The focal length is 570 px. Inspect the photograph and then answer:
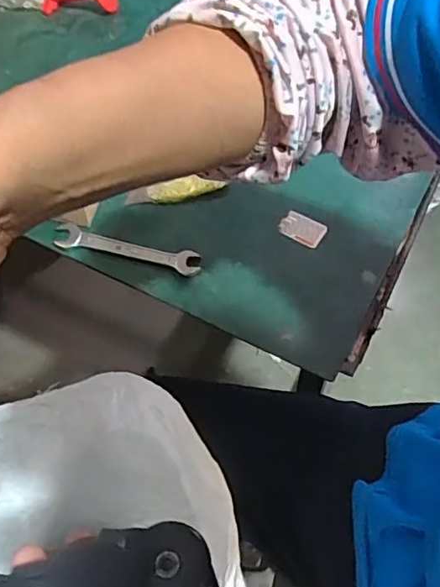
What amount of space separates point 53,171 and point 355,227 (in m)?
0.401

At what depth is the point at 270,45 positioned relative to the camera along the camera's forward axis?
0.791 feet

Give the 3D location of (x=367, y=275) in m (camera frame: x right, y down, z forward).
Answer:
(0.135, -0.016, 0.519)

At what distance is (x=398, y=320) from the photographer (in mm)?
1405

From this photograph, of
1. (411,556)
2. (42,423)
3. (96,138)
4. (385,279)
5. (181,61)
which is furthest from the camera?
(385,279)

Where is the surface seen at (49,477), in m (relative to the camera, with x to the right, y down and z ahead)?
(-0.164, 0.179, 0.536)

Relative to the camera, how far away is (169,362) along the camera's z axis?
131.0 centimetres

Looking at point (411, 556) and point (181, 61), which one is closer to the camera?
point (181, 61)

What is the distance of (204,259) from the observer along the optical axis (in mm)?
526

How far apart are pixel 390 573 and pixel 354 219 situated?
32.3cm

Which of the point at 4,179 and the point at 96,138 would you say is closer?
the point at 4,179

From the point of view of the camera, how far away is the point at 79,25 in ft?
2.207

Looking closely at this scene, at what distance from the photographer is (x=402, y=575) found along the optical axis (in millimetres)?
372

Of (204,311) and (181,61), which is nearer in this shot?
(181,61)

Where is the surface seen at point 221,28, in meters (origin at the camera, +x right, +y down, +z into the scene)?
(0.001, -0.110, 0.244)

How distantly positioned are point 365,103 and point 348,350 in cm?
25.4

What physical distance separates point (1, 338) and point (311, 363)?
0.901m

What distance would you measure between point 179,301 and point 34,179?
30.8 centimetres

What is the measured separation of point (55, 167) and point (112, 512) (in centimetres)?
54.8

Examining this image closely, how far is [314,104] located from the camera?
0.876ft

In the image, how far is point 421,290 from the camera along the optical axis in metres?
1.406

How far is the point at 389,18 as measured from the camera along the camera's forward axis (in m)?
0.257

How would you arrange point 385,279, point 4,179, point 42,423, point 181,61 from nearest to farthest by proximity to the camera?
point 4,179, point 181,61, point 42,423, point 385,279
